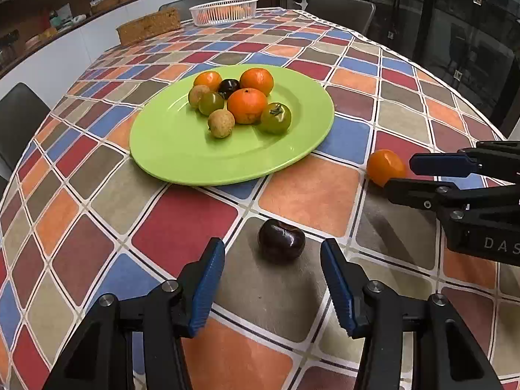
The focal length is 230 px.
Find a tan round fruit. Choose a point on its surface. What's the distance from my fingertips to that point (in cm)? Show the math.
Where the fingertips would meet: at (272, 244), depth ≈ 13.1 cm
Tan round fruit: at (220, 121), depth ≈ 19.6 cm
Forward = object depth - fingertip depth = 19.6 - 13.1 = 6.5 cm
Right of the fingertips ≈ -4.7 cm
Down from the fingertips ≈ -9.2 cm
Total distance = sqrt(forward^2 + right^2 + down^2) = sqrt(6.5^2 + (-4.7)^2 + (-9.2)^2) = 12.2 cm
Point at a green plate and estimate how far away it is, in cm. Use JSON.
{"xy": [173, 145], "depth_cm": 20.5}
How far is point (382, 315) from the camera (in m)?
0.060
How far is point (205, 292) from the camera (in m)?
0.083
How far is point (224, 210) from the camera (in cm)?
16.7
